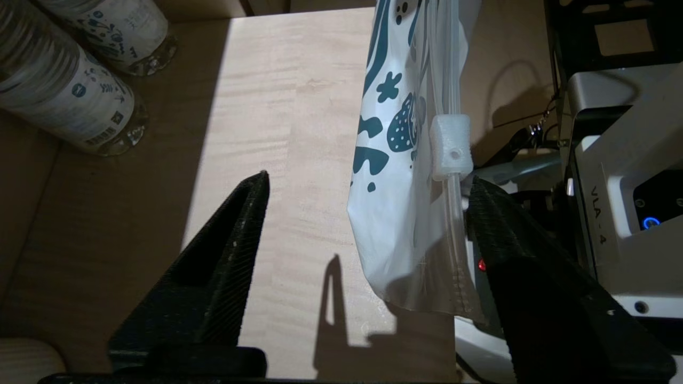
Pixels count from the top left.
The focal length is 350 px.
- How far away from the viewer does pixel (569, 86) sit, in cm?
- ~41.7 cm.
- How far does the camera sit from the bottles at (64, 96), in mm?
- ~239 mm.
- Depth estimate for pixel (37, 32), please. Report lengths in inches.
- ~8.6 in.
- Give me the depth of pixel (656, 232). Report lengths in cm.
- ~27.2 cm.
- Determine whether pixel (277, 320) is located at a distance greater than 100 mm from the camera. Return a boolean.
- True
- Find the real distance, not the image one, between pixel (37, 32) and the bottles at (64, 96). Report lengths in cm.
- ~4.0 cm.
